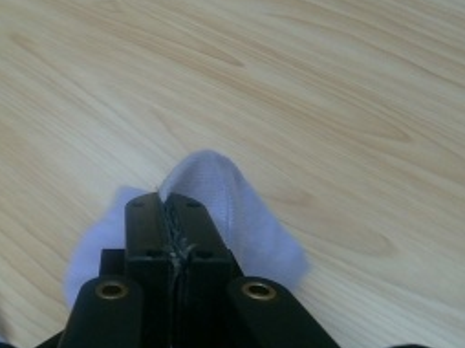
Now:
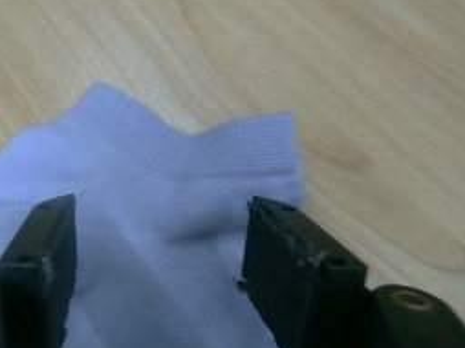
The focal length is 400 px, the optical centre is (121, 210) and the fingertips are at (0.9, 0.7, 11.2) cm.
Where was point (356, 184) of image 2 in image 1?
[306, 213]
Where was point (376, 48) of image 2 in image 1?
[298, 122]
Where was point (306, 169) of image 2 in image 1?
[273, 211]
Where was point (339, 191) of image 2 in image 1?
[297, 220]
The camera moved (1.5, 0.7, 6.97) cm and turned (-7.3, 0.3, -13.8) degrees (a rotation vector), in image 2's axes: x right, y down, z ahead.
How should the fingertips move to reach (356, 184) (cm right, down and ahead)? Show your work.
Match in image 1: (306, 213)
Lens distortion: small
With the camera's turn undone = (306, 213) rotated by (7.3, -0.3, 13.8) degrees = (304, 206)
Parallax in x = 304 - 356 = -52 px
Pixels from centre = 304 - 121 = 183 px
Depth = (focal length · move right - pixels from centre · move ahead) / parallax = (400 · 1.5 - 183 · 6.97) / (-52) = (600 - 1275.51) / (-52) = -675.51 / (-52) = 13.0 cm
Right of the camera = (x - centre x) · depth / focal length = (356 - 121) · 13.0 / 400 = 7.6 cm
Down from the camera = (y - centre y) · depth / focal length = (184 - 210) · 13.0 / 400 = -0.8 cm
Offset = (right, down, depth) - fingertips = (7.6, -0.8, 13.0) - (0.9, 0.7, 11.2) = (6.7, -1.5, 1.8) cm
Between the fingers? no
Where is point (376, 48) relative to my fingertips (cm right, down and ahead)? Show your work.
Match in image 1: (298, 122)
Lens distortion: small
With the camera's turn undone = (298, 122) rotated by (7.3, -0.3, 13.8) degrees = (323, 114)
Parallax in y = 114 - 48 = 66 px
Pixels from centre = 114 - 210 = -96 px
Depth = (focal length · move down - pixels from centre · move ahead) / parallax = (400 · 0.7 - (-96) · 6.97) / 66 = (280 - (-669.12)) / 66 = 949.12 / 66 = 14.4 cm
Right of the camera = (x - centre x) · depth / focal length = (376 - 121) · 14.4 / 400 = 9.2 cm
Down from the camera = (y - centre y) · depth / focal length = (48 - 210) · 14.4 / 400 = -5.8 cm
Offset = (right, down, depth) - fingertips = (9.2, -5.8, 14.4) - (0.9, 0.7, 11.2) = (8.3, -6.5, 3.2) cm
Between the fingers? no
